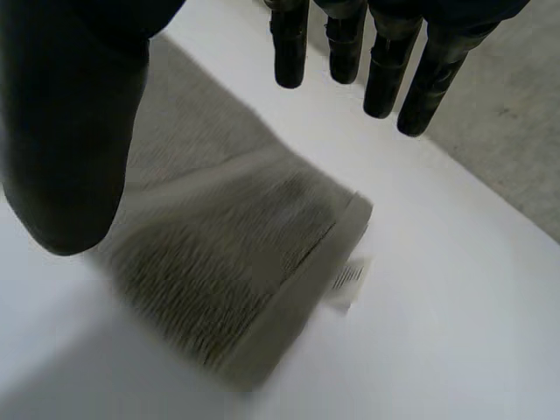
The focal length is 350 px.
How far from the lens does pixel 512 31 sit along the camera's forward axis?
516 millimetres

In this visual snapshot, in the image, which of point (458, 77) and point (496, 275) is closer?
point (496, 275)

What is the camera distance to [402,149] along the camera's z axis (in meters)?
0.517

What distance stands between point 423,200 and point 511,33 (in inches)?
12.30

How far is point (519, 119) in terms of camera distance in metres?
0.549

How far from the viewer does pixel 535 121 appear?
539mm

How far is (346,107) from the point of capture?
51.5 centimetres

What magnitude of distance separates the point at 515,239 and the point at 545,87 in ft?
0.778

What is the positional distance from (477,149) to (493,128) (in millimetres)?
42

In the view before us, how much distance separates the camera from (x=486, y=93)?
55.9 cm

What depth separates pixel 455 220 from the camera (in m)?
0.453

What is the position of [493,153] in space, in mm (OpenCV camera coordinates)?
(369, -92, 583)

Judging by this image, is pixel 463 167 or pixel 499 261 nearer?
pixel 499 261

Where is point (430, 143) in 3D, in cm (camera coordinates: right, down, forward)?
(26.9, -11.3, 60.3)

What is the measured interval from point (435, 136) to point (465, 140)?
0.161 feet

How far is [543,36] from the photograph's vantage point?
1.641ft

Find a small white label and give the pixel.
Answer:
(349,278)
